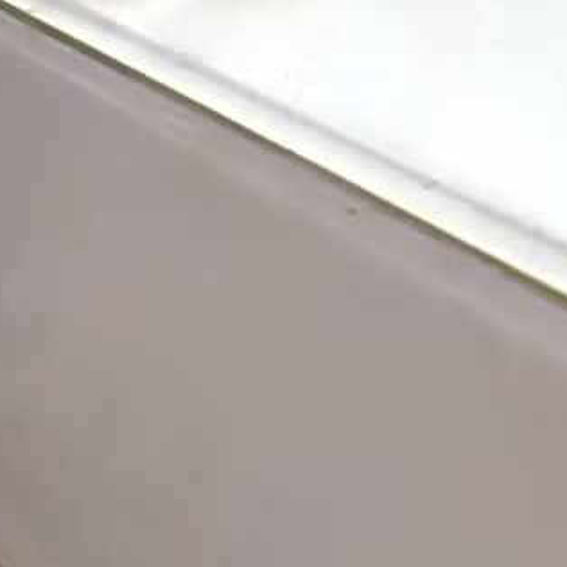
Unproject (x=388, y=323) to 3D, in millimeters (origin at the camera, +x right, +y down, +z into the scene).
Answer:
(19, 7, 209)

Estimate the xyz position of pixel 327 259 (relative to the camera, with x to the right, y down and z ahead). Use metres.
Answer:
(0.008, -0.004, 0.211)

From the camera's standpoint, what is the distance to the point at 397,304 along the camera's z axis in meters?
0.200

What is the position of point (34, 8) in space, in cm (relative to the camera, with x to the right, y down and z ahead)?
(-5.6, -6.2, 25.8)

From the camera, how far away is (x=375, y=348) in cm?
21.8

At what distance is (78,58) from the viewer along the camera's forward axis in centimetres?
24.7

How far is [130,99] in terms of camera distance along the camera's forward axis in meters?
0.237

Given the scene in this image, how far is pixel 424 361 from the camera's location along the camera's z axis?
0.666 ft

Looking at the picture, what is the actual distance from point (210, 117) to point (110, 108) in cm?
3.6

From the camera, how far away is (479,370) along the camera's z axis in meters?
0.190

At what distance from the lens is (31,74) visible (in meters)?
0.266

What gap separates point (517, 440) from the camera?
19.1 centimetres

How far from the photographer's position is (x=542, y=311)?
0.169 metres
